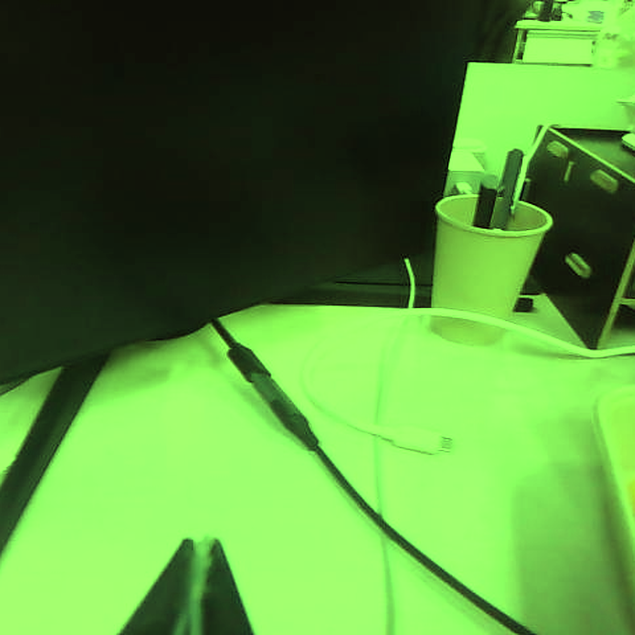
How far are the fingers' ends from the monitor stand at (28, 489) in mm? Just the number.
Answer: 246
